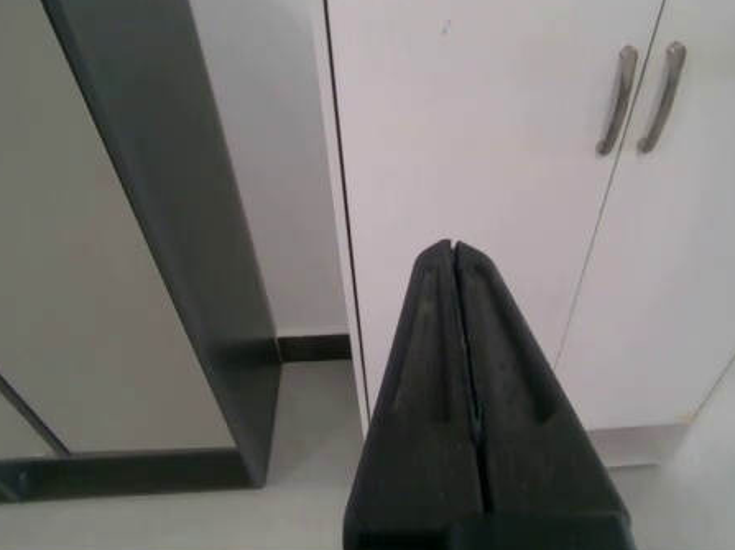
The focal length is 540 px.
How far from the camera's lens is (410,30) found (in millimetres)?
381

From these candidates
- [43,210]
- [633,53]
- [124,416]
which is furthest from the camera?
[124,416]

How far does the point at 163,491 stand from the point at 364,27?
813 millimetres

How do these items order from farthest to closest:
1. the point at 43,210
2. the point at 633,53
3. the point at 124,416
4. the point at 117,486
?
1. the point at 117,486
2. the point at 124,416
3. the point at 43,210
4. the point at 633,53

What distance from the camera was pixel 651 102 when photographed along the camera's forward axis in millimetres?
423

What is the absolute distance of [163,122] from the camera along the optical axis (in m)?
0.553

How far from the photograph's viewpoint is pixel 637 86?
41.4 cm

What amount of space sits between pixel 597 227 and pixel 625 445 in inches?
20.69

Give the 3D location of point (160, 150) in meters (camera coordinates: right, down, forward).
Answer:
(-0.199, -0.120, 0.540)

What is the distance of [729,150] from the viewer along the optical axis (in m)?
0.455

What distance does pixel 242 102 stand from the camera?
2.382 feet

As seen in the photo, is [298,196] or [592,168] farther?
[298,196]

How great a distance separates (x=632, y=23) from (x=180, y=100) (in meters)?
0.448

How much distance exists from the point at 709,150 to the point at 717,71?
0.074 m

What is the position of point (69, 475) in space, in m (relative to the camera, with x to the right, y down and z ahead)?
(-0.482, 0.326, 0.912)

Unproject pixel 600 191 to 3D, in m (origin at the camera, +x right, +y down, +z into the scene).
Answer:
(0.213, -0.077, 0.484)

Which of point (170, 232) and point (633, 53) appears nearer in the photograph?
point (633, 53)

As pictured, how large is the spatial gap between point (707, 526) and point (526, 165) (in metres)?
0.724

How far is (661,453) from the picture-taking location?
0.857m

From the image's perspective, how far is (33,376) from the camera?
2.208ft

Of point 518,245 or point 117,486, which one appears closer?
point 518,245

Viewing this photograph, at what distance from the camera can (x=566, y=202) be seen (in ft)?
1.615

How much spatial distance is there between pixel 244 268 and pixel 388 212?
39.9 cm
